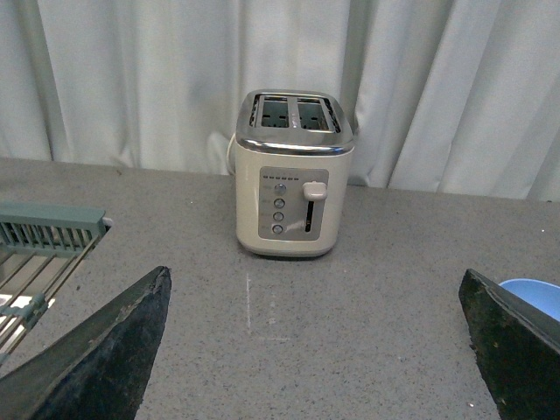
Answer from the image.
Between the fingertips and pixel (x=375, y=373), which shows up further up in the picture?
The fingertips.

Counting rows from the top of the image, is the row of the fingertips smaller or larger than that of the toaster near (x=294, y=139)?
Larger.

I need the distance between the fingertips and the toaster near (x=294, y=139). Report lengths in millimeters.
333 mm.

